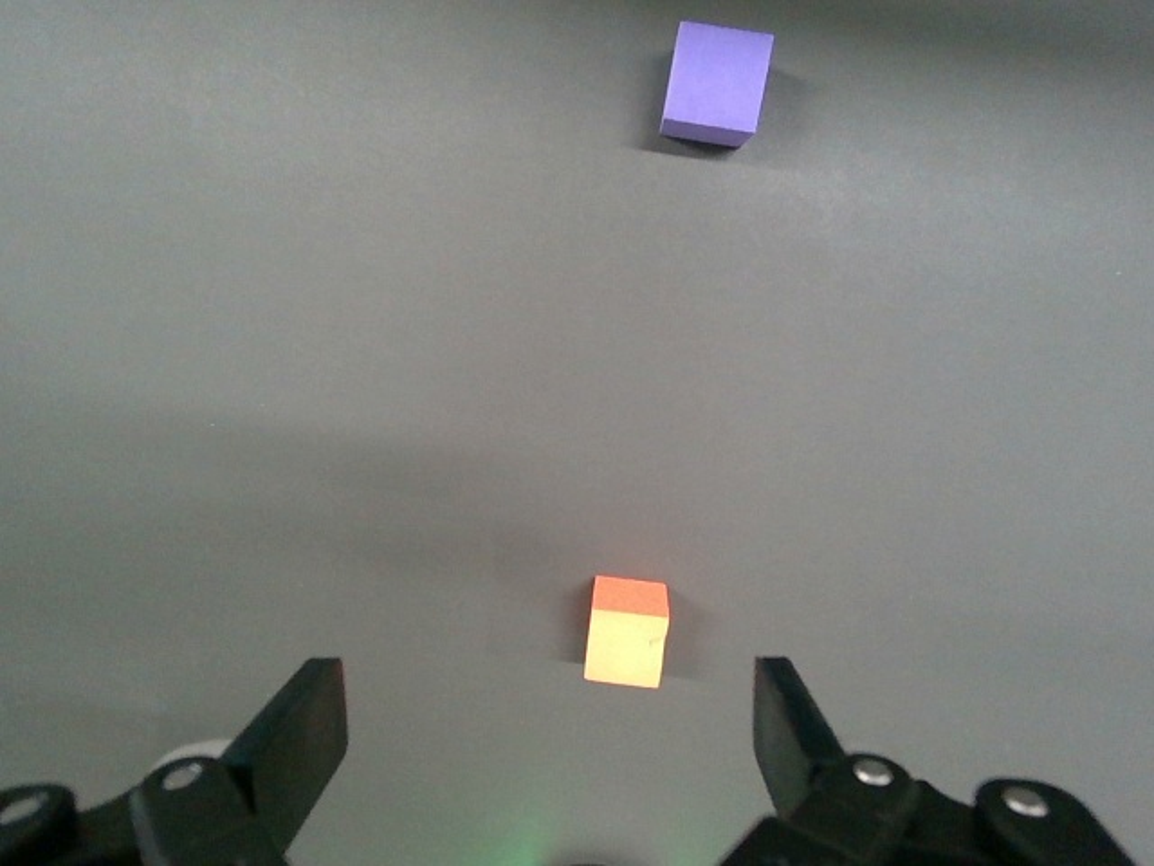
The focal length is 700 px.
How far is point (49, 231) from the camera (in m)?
0.55
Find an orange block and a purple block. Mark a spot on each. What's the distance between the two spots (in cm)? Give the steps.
Orange block: pixel (628, 635), depth ≈ 53.8 cm
Purple block: pixel (718, 82), depth ≈ 44.8 cm
Offset in the image plane ≈ 38.6 cm
Depth offset = 53.8 − 44.8 = 9.0 cm
Straight-line distance = √(offset in the image plane² + depth offset²) = √(38.6² + 9.0²) = 39.6 cm
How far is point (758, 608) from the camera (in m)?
0.59
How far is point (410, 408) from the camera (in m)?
0.57
